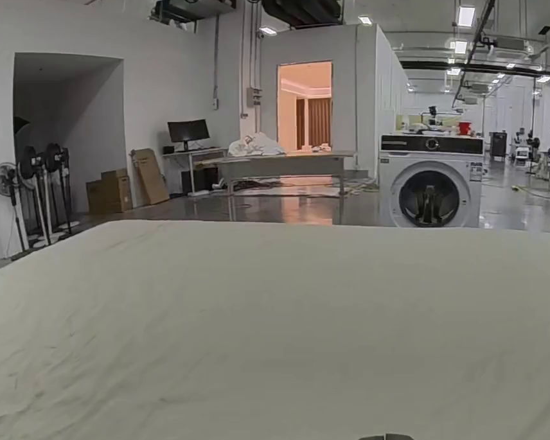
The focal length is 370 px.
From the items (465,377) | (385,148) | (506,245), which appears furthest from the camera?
(385,148)

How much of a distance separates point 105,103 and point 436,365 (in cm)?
636.9

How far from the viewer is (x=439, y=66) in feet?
22.602

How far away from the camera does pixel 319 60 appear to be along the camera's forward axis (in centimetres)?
682.3

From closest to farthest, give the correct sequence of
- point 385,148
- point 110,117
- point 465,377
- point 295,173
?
point 465,377
point 385,148
point 295,173
point 110,117

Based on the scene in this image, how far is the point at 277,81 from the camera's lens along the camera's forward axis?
7.254m

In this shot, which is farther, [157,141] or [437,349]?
[157,141]

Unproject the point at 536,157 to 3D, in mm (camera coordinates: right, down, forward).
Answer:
(5154, -1495, 6045)

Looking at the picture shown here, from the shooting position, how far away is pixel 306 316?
0.515 metres

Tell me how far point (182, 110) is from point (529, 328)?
6.919 meters

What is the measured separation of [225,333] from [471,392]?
0.330 m

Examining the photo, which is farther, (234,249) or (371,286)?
(234,249)

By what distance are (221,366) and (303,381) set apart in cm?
10.7

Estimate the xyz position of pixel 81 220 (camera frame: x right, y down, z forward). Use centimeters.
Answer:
(-304.4, -9.6, 537.3)

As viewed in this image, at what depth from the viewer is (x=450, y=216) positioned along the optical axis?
193.8 centimetres

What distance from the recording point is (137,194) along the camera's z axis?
5.789 m

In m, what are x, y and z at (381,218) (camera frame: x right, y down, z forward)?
(0.619, -0.018, 2.075)

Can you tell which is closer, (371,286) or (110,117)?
(371,286)

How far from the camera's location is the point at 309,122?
24.669 feet

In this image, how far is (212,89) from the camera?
22.923ft

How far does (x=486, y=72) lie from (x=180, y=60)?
606.1cm

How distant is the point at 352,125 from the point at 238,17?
3121 millimetres

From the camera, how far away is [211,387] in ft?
1.242
